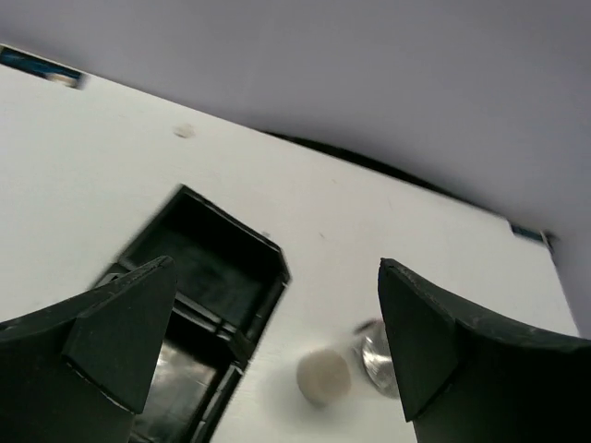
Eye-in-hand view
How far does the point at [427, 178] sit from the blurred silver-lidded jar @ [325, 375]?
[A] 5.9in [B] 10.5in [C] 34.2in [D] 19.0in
D
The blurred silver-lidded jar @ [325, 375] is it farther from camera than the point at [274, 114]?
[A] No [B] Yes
A
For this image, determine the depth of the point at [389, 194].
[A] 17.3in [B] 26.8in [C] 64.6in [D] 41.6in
B
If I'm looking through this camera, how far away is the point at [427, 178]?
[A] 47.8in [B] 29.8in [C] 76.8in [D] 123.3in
B
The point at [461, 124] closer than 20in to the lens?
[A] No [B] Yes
A
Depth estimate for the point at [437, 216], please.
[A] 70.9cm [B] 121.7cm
A
